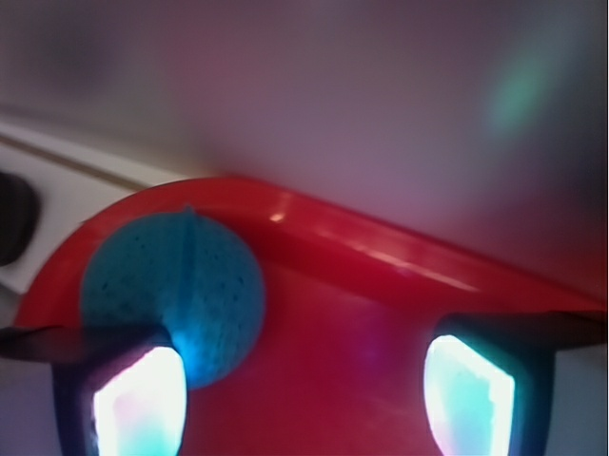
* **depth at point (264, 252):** 87 millimeters
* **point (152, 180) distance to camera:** 101 millimeters
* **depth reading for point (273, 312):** 87 millimeters
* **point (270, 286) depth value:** 88 millimeters
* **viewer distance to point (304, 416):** 82 millimeters
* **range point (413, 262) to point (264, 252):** 39 millimeters
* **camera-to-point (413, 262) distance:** 72 millimeters
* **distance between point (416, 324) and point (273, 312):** 39 millimeters
